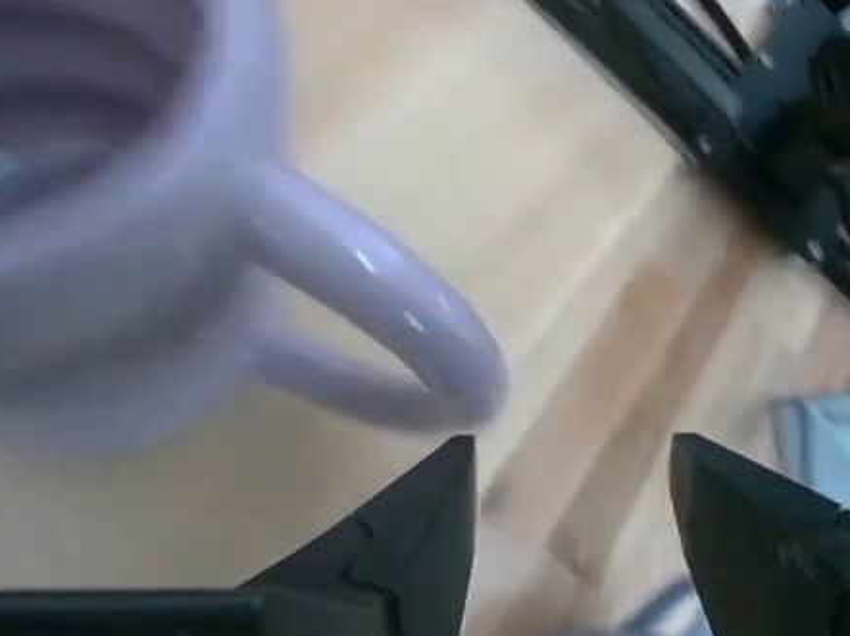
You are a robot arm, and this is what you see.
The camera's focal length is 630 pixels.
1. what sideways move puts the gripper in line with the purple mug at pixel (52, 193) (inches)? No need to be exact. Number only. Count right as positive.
-5
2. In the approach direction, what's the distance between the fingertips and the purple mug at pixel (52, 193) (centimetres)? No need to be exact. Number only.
7
